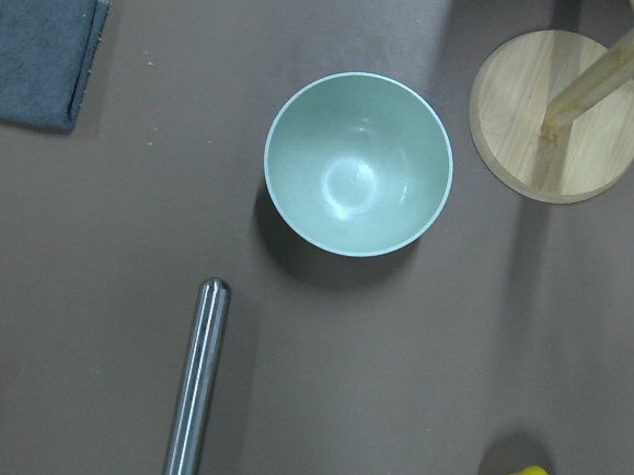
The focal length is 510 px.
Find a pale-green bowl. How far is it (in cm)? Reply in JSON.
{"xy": [358, 157], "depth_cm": 40.3}
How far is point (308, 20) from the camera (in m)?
0.43
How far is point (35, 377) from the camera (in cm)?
37.4
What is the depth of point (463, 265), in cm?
40.8
